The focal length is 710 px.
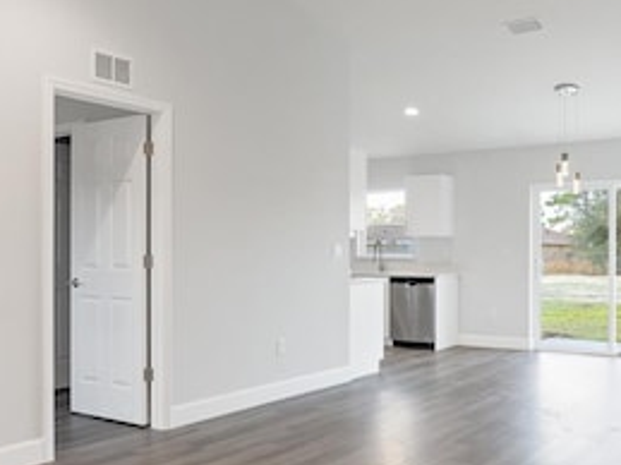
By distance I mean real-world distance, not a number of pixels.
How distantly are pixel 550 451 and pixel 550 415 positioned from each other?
96 cm

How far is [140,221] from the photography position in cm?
475

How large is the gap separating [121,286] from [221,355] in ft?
2.75

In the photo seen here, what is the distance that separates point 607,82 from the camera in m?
6.52

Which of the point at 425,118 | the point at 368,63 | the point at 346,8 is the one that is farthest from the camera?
the point at 425,118

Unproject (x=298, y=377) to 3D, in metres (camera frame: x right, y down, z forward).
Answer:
(-0.08, 1.16, 5.63)

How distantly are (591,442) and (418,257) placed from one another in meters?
5.56

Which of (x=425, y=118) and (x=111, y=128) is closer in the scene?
(x=111, y=128)

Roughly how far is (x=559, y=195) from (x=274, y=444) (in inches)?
230

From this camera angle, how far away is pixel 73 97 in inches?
168

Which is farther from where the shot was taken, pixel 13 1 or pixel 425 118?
pixel 425 118

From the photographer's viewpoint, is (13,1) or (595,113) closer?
(13,1)

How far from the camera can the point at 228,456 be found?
4000 mm

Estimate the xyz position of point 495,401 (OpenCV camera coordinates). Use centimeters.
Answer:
(146, 133, 541)

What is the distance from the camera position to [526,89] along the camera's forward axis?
696 cm

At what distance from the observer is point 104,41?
4.35 metres

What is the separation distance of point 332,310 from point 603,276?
13.2 feet

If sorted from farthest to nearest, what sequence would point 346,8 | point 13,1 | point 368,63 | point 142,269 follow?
point 368,63 → point 346,8 → point 142,269 → point 13,1

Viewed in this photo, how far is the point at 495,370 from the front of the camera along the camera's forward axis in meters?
6.94

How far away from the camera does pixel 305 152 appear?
577 centimetres

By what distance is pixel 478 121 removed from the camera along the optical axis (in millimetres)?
7914

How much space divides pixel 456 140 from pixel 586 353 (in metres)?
3.00

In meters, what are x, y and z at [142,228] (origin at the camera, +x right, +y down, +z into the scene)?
(-1.08, -0.02, 4.74)
